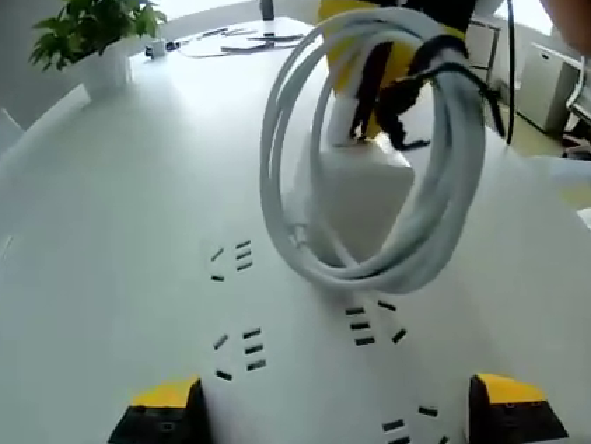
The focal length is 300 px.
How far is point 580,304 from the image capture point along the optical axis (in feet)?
0.38

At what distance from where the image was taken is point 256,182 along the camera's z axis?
0.741 feet

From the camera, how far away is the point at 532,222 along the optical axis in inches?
6.60

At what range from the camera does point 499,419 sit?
56 mm

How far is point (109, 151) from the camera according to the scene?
1.059 ft

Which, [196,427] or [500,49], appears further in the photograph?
[500,49]

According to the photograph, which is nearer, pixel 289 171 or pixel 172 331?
pixel 172 331

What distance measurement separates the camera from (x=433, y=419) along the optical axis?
0.256 feet

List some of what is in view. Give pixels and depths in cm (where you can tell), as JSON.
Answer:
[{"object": "power strip", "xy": [332, 411], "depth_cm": 8.1}, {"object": "coiled cord", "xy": [377, 144]}]

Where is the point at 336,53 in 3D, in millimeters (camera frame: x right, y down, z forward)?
(11, -49, 76)

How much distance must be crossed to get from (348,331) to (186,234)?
0.445 ft

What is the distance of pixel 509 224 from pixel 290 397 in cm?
18.2

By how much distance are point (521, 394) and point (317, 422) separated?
0.07 meters

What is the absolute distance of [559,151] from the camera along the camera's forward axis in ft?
4.95

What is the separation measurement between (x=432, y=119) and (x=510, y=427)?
0.990 feet

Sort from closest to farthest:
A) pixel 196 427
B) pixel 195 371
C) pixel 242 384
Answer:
1. pixel 196 427
2. pixel 242 384
3. pixel 195 371

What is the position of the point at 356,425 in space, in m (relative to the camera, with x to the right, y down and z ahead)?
(0.018, 0.065, 0.078)

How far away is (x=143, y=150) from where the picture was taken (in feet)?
0.99
